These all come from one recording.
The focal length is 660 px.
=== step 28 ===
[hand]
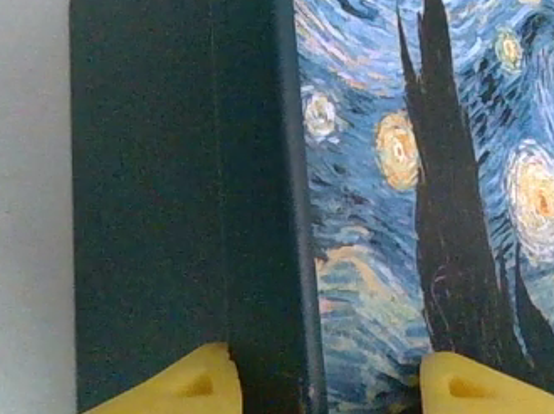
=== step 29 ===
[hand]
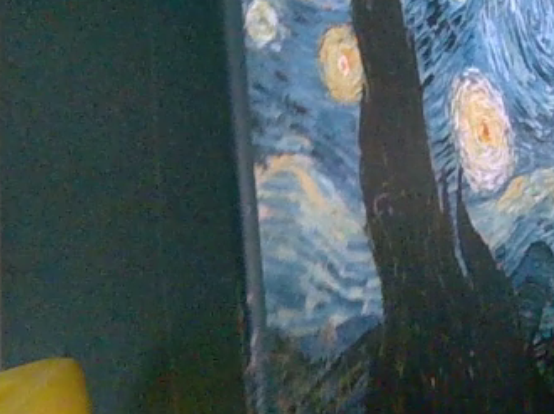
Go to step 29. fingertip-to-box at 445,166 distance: 4.0 cm
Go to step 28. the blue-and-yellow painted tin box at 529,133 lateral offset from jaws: 3.5 cm to the right
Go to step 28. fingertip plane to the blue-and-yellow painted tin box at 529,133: 4.1 cm
